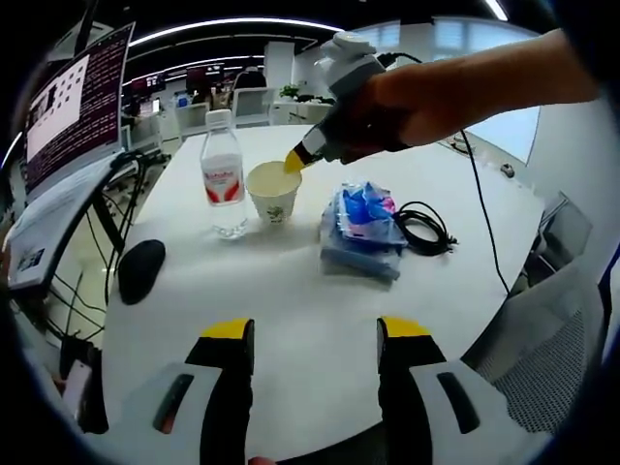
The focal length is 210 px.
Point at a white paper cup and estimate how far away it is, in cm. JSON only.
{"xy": [274, 192], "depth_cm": 27.3}
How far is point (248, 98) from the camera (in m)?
1.611
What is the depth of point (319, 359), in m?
0.162
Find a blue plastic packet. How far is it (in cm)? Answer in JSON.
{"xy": [363, 228], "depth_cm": 27.6}
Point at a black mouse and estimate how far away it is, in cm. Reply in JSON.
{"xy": [141, 270], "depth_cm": 18.6}
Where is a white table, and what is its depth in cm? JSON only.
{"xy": [290, 292], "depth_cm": 22.1}
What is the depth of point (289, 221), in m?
0.323
